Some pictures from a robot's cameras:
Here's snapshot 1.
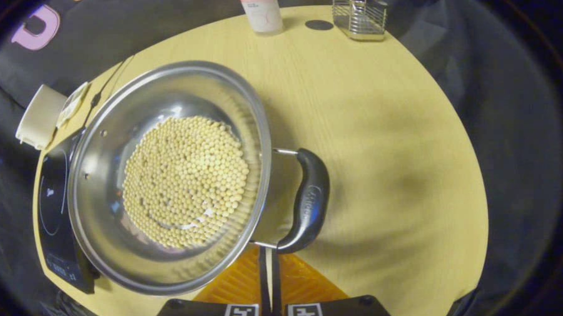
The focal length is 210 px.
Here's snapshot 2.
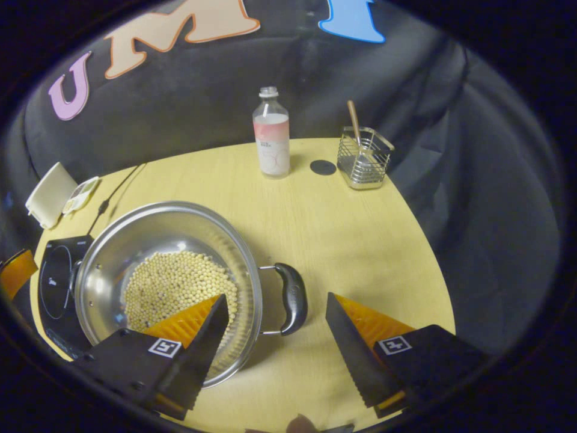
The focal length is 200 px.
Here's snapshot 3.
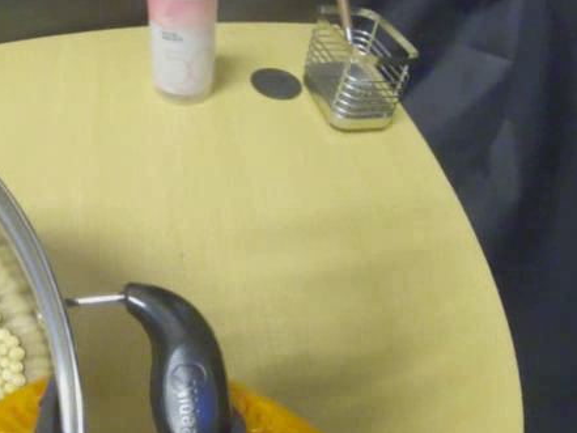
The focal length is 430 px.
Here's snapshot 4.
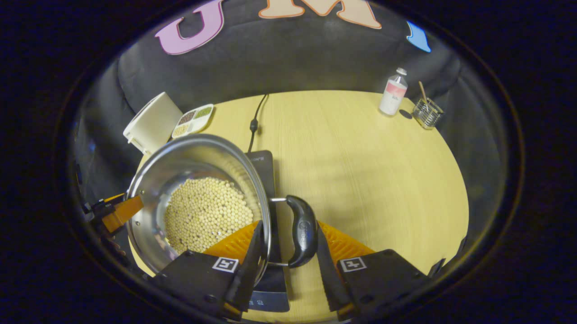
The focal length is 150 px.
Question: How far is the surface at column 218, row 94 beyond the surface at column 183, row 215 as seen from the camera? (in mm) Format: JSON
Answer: {"answer_mm": 228}

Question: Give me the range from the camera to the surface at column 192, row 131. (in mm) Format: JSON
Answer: {"answer_mm": 374}

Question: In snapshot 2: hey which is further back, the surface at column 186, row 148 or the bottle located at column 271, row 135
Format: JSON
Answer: {"answer": "surface at column 186, row 148"}

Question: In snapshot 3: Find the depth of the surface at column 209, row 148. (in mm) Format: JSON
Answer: {"answer_mm": 319}

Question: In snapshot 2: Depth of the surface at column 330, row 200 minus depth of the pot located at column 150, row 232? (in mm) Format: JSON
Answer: {"answer_mm": 97}

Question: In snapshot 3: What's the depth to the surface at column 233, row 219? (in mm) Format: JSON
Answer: {"answer_mm": 283}

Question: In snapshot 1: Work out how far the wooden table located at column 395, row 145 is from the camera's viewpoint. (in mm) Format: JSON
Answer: {"answer_mm": 204}

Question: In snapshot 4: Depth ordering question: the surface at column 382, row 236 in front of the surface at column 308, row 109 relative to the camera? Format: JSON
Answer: {"answer": true}

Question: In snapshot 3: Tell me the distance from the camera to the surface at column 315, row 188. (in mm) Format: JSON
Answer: {"answer_mm": 321}

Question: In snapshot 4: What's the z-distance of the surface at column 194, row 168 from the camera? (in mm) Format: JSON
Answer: {"answer_mm": 216}

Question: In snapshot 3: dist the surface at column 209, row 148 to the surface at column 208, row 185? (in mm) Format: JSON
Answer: {"answer_mm": 42}

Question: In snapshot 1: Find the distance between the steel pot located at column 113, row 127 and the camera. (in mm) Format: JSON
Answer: {"answer_mm": 209}

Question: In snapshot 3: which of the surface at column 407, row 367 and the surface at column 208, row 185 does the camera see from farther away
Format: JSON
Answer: {"answer": "surface at column 208, row 185"}

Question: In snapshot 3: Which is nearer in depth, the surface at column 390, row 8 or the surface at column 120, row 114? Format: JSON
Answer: {"answer": "surface at column 120, row 114"}

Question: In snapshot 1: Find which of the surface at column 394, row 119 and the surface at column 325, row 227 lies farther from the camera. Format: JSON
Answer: {"answer": "surface at column 394, row 119"}

